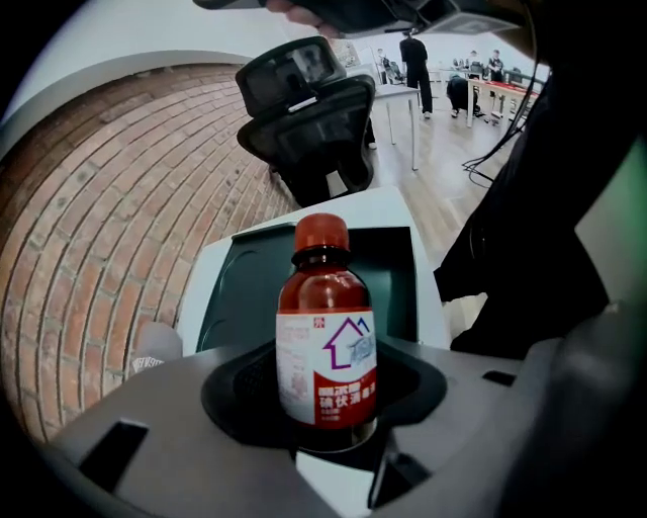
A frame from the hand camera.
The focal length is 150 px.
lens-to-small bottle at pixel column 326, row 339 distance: 7.4 centimetres.
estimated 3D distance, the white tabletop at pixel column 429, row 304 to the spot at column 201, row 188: 75.6 centimetres.
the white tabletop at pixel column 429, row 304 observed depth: 15.8 centimetres.
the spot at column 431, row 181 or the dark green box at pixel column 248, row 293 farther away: The spot at column 431, row 181.
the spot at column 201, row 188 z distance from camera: 47.1 centimetres.
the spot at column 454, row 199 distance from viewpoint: 93.5 centimetres.
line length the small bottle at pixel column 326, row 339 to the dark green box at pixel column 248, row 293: 14.6 centimetres.
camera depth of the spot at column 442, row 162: 114.1 centimetres.
